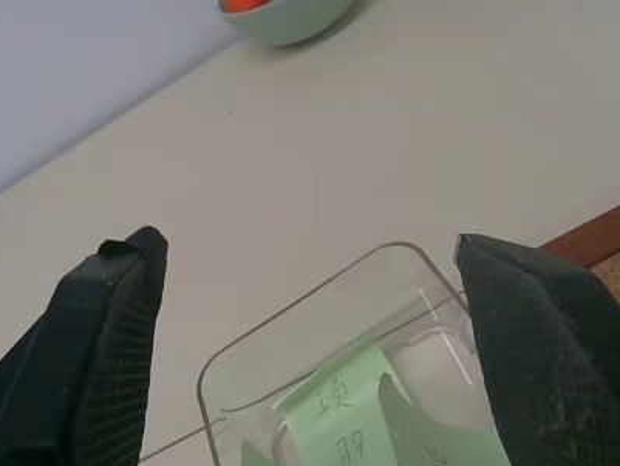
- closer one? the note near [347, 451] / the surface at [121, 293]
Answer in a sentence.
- Between the note near [347, 451] and the surface at [121, 293], the lens is nearest to the surface at [121, 293].
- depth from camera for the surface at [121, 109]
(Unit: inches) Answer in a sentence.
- The surface at [121, 109] is at a depth of 26.2 inches.
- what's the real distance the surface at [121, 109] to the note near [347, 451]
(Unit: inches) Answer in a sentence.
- Taking depth into account, the surface at [121, 109] and the note near [347, 451] are 20.5 inches apart.
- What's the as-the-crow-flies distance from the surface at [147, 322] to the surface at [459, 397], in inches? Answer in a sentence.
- In the real scene, the surface at [147, 322] and the surface at [459, 397] are separated by 7.5 inches, point to point.
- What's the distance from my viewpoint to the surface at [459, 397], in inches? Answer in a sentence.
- The picture puts the surface at [459, 397] at a depth of 9.9 inches.
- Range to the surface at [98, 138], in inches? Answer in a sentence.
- From the lens, the surface at [98, 138] is about 25.7 inches away.
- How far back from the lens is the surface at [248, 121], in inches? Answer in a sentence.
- The surface at [248, 121] has a depth from the camera of 19.8 inches.
